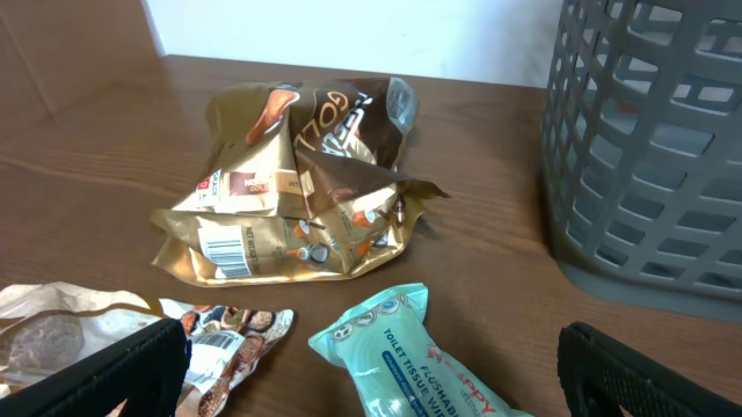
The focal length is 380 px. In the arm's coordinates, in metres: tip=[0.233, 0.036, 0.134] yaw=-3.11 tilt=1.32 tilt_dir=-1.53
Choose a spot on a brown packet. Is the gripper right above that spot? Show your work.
Brown packet: pixel (299, 212)
Where the gripper would land: below the picture
Gap right in the picture: about -0.051 m
Gap up in the picture: about 0.146 m
Picture right, in the arm's axes = (cos(yaw), sin(yaw)) = (cos(-3.11), sin(-3.11)) = (-1.000, -0.032)
Picture up, in the arm's axes = (-sin(yaw), cos(yaw)) = (0.032, -1.000)
Move = gap right * picture right + gap up * picture up = -0.051 * (-1.000, -0.032) + 0.146 * (0.032, -1.000) = (0.056, -0.144) m
Goal = tip + move = (0.233, 0.036) + (0.056, -0.144) = (0.289, -0.108) m
Length of the move = sqrt(0.056^2 + (-0.144)^2) = 0.155 m
Lined up (within 0.02 m)? 0.155 >= 0.02, so no
